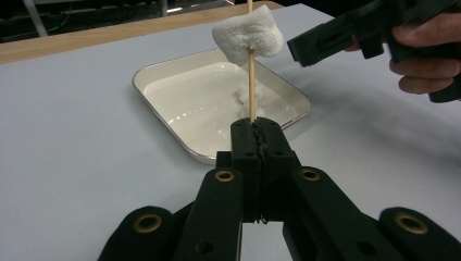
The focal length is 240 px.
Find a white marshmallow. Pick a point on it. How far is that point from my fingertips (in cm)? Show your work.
Where the fingertips would meet: at (250, 146), depth ≈ 11.4 cm
White marshmallow: at (245, 30), depth ≈ 15.6 cm
Ahead = object depth - fingertip depth = 15.6 - 11.4 = 4.2 cm
Right of the fingertips ≈ 0.0 cm
Down from the fingertips ≈ -7.3 cm
Distance = √(ahead² + right² + down²) = √(4.2² + 0.0² + (-7.3)²) = 8.4 cm
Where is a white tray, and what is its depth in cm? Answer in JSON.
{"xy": [186, 86], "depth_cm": 27.7}
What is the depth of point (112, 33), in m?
0.392
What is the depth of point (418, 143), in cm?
25.9
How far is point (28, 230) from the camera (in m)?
0.153
